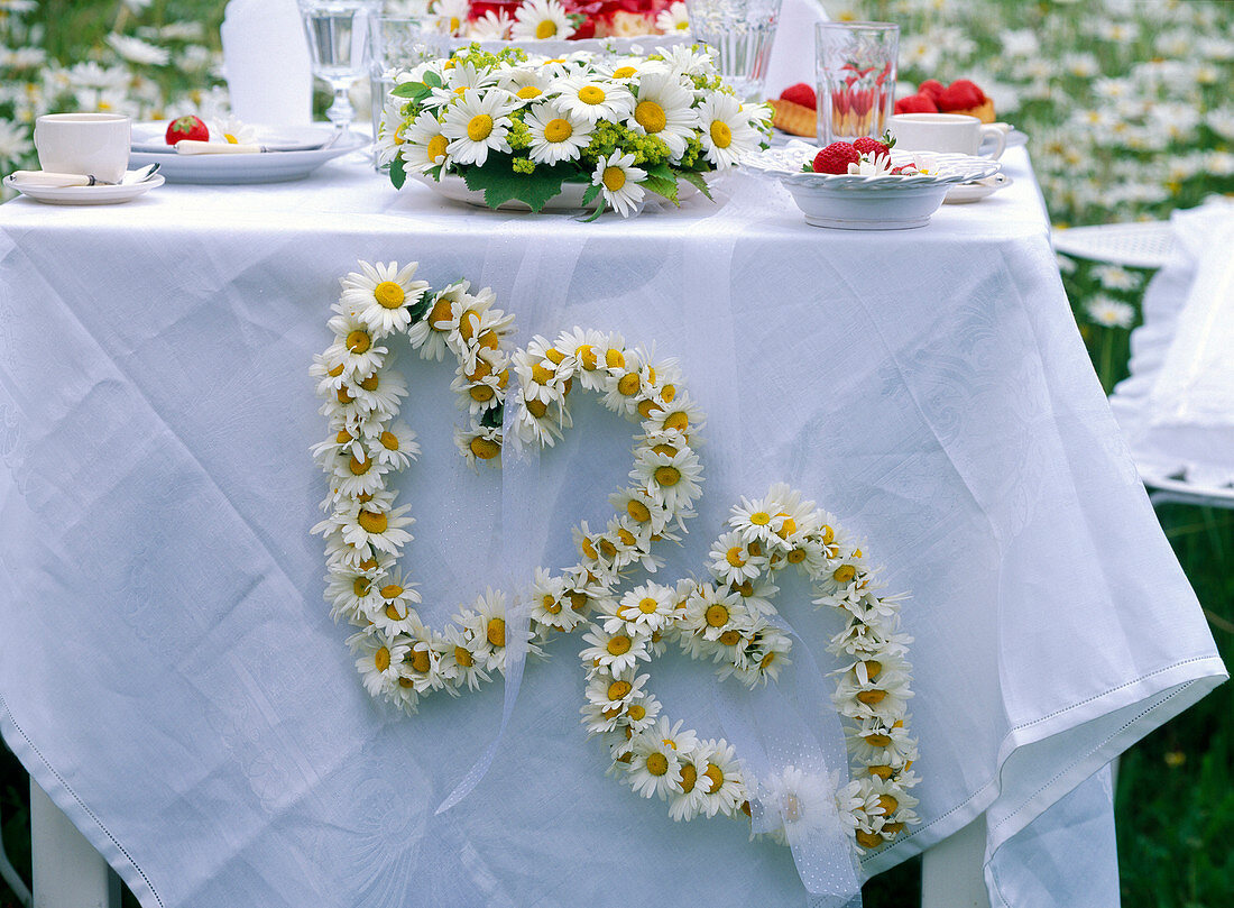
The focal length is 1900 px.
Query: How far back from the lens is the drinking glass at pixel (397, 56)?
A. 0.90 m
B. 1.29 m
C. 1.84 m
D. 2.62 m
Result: C
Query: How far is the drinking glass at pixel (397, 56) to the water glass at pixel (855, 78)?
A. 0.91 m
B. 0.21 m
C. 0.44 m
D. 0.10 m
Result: C
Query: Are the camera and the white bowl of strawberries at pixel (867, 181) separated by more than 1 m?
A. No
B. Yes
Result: B
